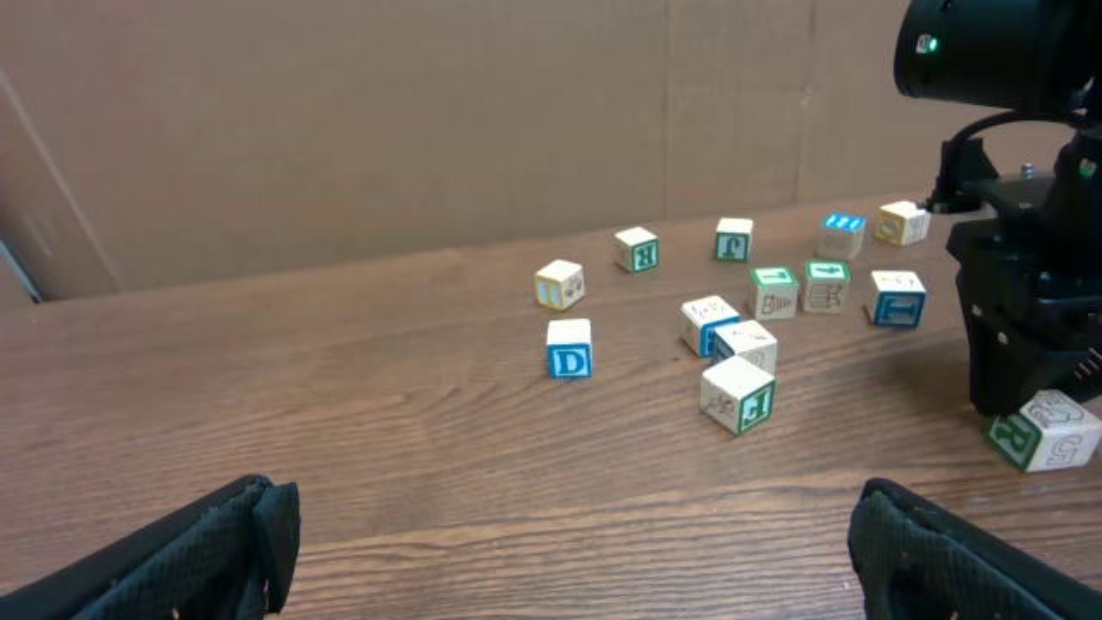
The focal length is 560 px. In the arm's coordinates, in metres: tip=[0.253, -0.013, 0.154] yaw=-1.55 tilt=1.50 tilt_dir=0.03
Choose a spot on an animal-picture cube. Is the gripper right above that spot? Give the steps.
Animal-picture cube: at (560, 281)
Going straight down, the gripper lands: below the image
Gap right in the image ≈ -0.007 m
Gap up in the image ≈ 0.345 m
Image right, in the arm's axes = (cos(yaw), sin(yaw)) = (cos(-1.55), sin(-1.55)) = (0.021, -1.000)
Image up, in the arm's axes = (-sin(yaw), cos(yaw)) = (1.000, 0.021)
Move = gap right × image right + gap up × image up = -0.007 × (0.021, -1.000) + 0.345 × (1.000, 0.021) = (0.345, 0.014) m
Target = tip + move = (0.253, -0.013) + (0.345, 0.014) = (0.598, 0.001) m
Length of the move = √(0.345² + 0.014²) = 0.345 m
Lined up (within 0.02 m)? 0.345 ≥ 0.02, so no
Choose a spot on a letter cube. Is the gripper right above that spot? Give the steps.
Letter cube: at (1046, 438)
Going straight down, the gripper lands: below the image
Gap right in the image ≈ 0.227 m
Gap up in the image ≈ 0.136 m
Image right, in the arm's axes = (cos(yaw), sin(yaw)) = (cos(-1.55), sin(-1.55)) = (0.021, -1.000)
Image up, in the arm's axes = (-sin(yaw), cos(yaw)) = (1.000, 0.021)
Move = gap right × image right + gap up × image up = 0.227 × (0.021, -1.000) + 0.136 × (1.000, 0.021) = (0.141, -0.224) m
Target = tip + move = (0.253, -0.013) + (0.141, -0.224) = (0.394, -0.237) m
Length of the move = √(0.141² + (-0.224)²) = 0.265 m
Lined up (within 0.02 m)? 0.265 ≥ 0.02, so no
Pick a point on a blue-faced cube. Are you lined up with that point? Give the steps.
Blue-faced cube: at (569, 333)
Going straight down, the gripper lands: below the image
Gap right in the image ≈ -0.002 m
Gap up in the image ≈ 0.261 m
Image right, in the arm's axes = (cos(yaw), sin(yaw)) = (cos(-1.55), sin(-1.55)) = (0.021, -1.000)
Image up, in the arm's axes = (-sin(yaw), cos(yaw)) = (1.000, 0.021)
Move = gap right × image right + gap up × image up = -0.002 × (0.021, -1.000) + 0.261 × (1.000, 0.021) = (0.261, 0.007) m
Target = tip + move = (0.253, -0.013) + (0.261, 0.007) = (0.514, -0.006) m
Length of the move = √(0.261² + 0.007²) = 0.261 m
Lined up (within 0.02 m)? 0.261 ≥ 0.02, so no
